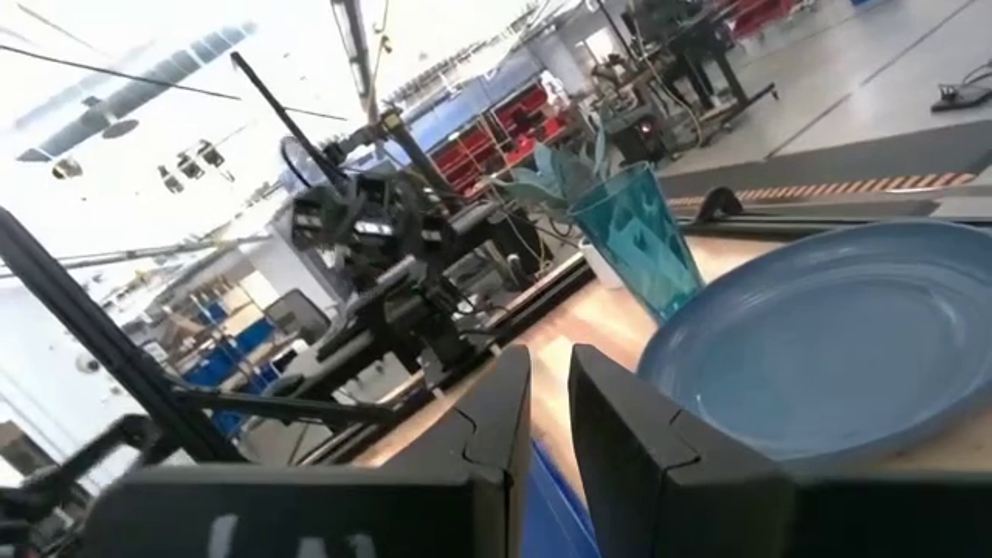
The gap between the jaw tips and the cup at x=644, y=233 is about 401 mm.
